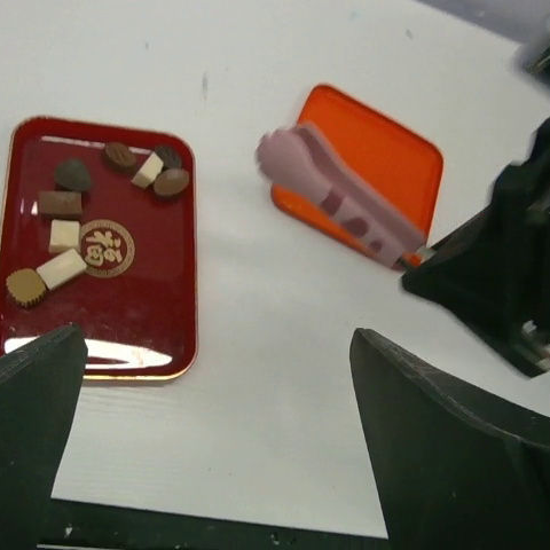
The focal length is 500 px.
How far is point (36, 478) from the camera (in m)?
0.11
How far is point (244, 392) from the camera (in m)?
0.45
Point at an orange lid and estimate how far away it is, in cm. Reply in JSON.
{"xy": [394, 159], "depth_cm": 58.9}
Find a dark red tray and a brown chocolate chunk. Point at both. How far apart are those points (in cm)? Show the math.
Dark red tray: at (128, 303), depth ~ 44.0 cm
Brown chocolate chunk: at (61, 203), depth ~ 43.2 cm
Offset across the image ~ 10.4 cm
Depth offset = 44.0 - 43.2 = 0.8 cm
Total distance = sqrt(offset across the image**2 + depth offset**2) = sqrt(10.4**2 + 0.8**2) = 10.4 cm
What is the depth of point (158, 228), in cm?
47.0
